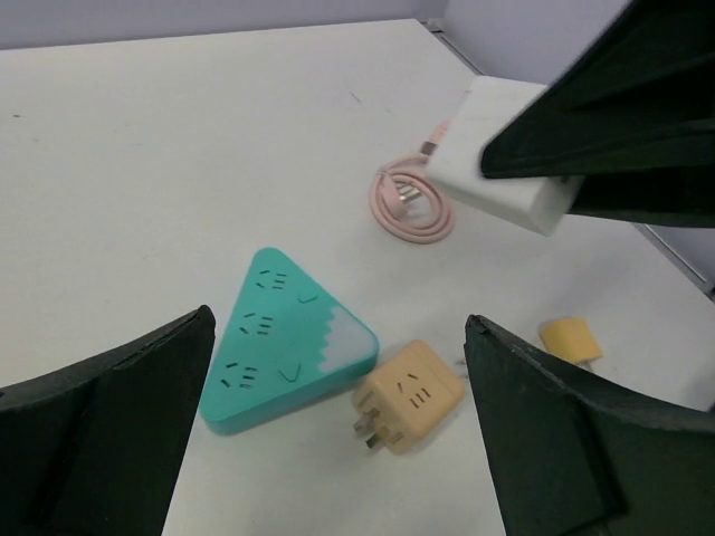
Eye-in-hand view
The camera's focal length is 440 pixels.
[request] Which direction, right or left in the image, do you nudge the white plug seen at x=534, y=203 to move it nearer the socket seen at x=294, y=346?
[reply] left
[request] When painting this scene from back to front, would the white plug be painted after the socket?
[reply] yes
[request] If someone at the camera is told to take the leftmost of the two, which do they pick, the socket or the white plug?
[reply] the socket
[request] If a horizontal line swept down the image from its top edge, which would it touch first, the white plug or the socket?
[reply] the white plug
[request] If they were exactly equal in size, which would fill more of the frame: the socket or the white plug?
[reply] the white plug
